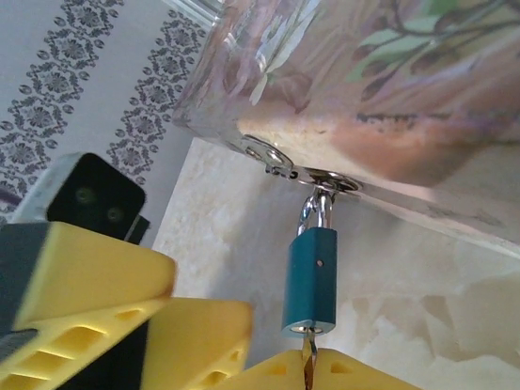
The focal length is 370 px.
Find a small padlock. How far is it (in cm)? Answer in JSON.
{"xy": [310, 298], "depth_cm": 9.0}
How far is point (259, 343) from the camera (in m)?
0.210
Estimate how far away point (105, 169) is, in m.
0.186
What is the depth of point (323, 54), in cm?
8.0
